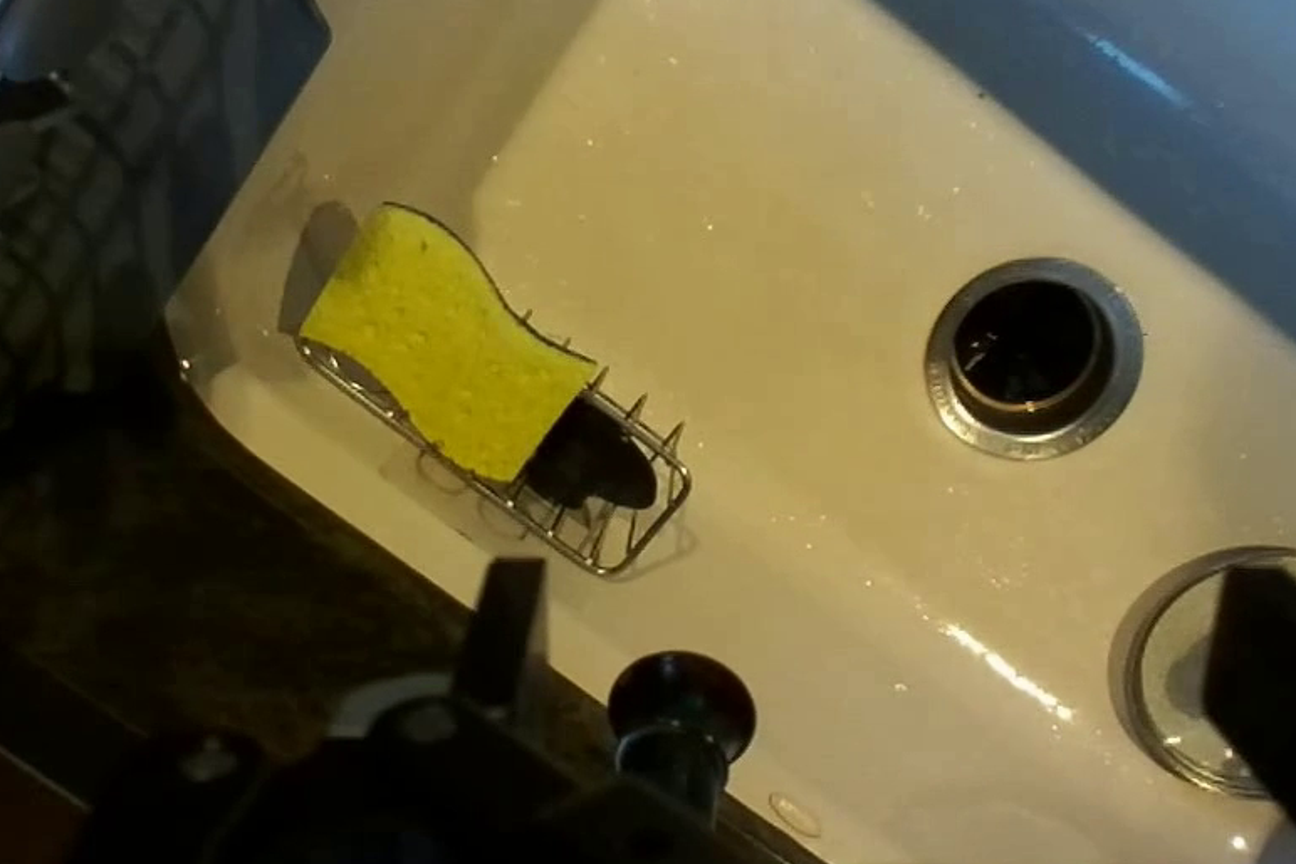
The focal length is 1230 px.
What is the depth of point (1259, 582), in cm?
14.6
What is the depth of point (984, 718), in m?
0.74
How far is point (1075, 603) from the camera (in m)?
0.71
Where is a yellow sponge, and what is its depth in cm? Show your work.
Pixel: (412, 316)
Opposite edges: (344, 256), (548, 428)
Apparent size = sqrt((548 - 344)^2 + (428 - 256)^2) = 267 px
True size: about 11.4 cm
Depth = focal length * true size / apparent size = 1230 * 11.4 / 267 = 52.5 cm
